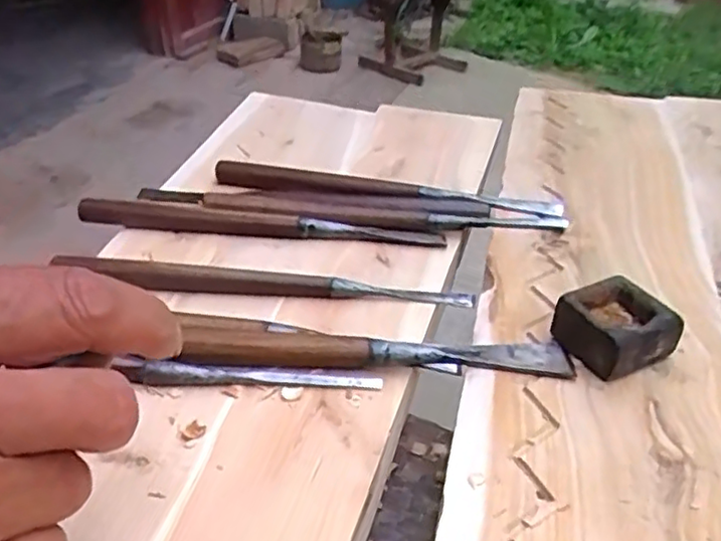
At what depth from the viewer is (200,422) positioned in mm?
323

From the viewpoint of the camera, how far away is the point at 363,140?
672mm

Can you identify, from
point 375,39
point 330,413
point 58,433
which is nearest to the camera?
point 58,433

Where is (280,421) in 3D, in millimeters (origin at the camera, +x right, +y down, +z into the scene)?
(-40, 75, 331)

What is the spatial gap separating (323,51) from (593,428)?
94.42 inches

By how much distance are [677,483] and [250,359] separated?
0.209m

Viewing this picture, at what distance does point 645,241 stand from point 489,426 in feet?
0.669

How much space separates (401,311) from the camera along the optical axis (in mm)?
413

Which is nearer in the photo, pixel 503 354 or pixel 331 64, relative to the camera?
pixel 503 354

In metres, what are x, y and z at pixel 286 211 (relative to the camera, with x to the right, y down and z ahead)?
(-0.052, -0.041, 0.466)

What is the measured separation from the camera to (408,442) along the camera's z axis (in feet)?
1.306

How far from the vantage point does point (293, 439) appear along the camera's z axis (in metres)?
0.323

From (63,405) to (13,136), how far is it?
7.042 feet

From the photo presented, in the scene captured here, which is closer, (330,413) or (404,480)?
(330,413)

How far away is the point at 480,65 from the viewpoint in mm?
2458

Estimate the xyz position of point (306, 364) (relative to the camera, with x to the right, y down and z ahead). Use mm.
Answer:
(-29, 50, 353)

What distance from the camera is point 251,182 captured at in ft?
1.695

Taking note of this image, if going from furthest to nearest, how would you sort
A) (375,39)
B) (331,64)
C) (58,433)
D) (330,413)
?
(375,39), (331,64), (330,413), (58,433)

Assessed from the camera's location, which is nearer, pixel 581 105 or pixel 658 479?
pixel 658 479

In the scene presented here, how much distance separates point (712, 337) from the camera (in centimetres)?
37.3

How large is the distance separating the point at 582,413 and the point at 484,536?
0.290 ft

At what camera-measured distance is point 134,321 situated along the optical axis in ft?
0.615

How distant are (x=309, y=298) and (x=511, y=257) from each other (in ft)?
0.447
